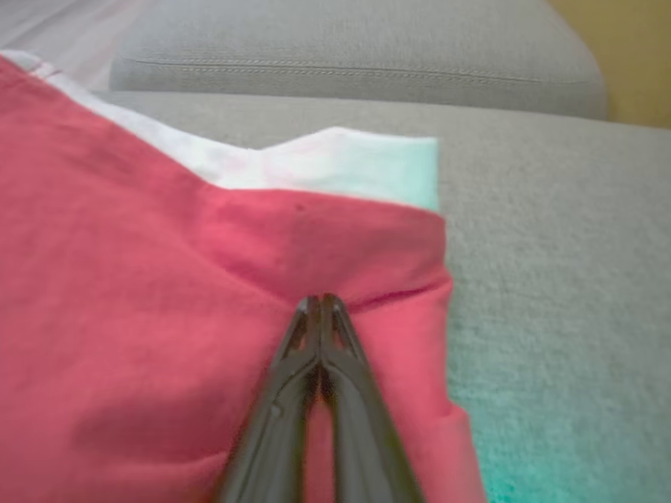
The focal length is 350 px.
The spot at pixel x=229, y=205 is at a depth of 13 cm.
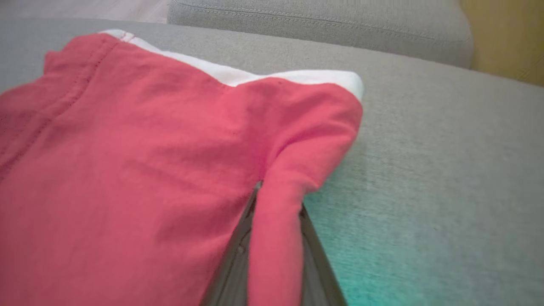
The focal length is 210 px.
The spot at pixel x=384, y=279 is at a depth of 10 cm.
